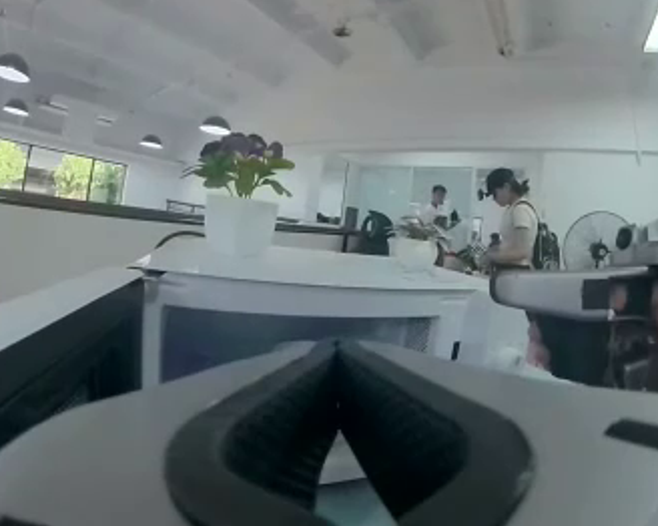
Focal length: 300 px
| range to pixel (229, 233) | 0.33 m |
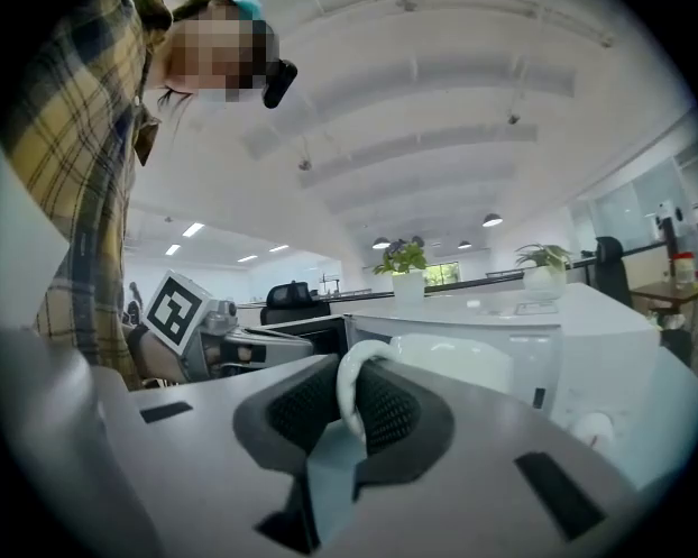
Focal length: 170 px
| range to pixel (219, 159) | 1.81 m |
